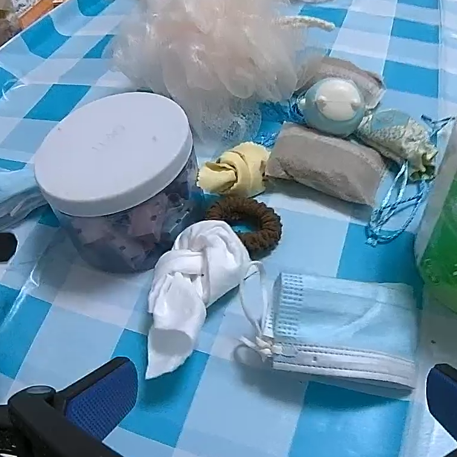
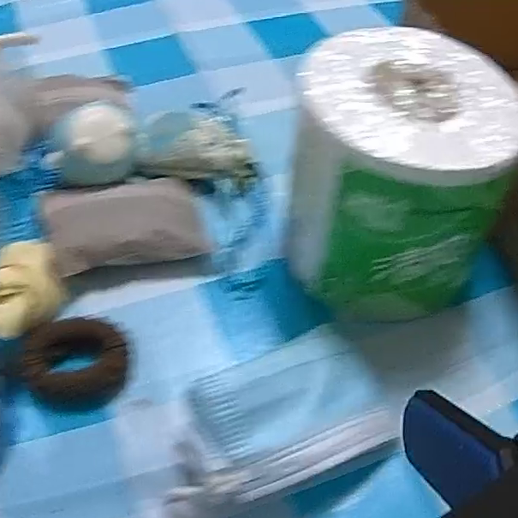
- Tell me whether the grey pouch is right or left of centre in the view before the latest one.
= right
